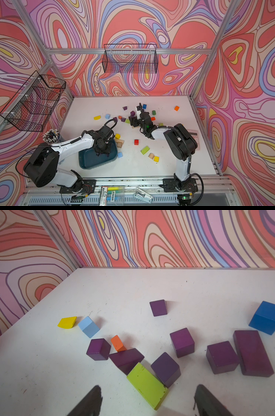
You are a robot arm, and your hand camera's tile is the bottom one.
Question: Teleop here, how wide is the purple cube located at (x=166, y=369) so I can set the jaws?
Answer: 3.9 cm

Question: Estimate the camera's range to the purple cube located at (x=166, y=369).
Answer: 17.5 cm

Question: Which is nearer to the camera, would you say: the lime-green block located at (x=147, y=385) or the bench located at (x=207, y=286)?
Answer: The lime-green block

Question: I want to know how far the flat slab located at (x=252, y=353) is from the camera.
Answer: 17.0 cm

